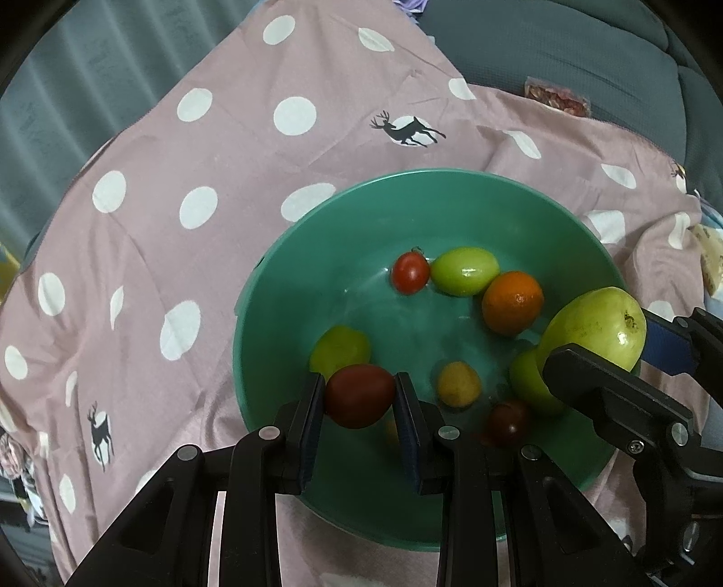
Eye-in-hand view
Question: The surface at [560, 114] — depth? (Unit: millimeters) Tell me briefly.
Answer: The surface at [560, 114] has a depth from the camera of 281mm.

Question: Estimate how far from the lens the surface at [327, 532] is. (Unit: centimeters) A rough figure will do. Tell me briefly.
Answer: The distance between the lens and the surface at [327, 532] is 12cm.

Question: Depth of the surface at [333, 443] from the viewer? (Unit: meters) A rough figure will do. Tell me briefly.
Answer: The camera is separated from the surface at [333, 443] by 0.15m.

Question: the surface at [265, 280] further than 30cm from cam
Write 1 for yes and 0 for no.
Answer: 0

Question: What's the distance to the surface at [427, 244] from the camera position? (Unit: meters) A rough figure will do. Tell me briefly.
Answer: Seen from the camera, the surface at [427, 244] lies at a depth of 0.20m.

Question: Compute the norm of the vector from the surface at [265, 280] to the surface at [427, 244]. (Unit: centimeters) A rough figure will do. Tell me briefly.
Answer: The segment joining the surface at [265, 280] and the surface at [427, 244] has a length of 12cm.

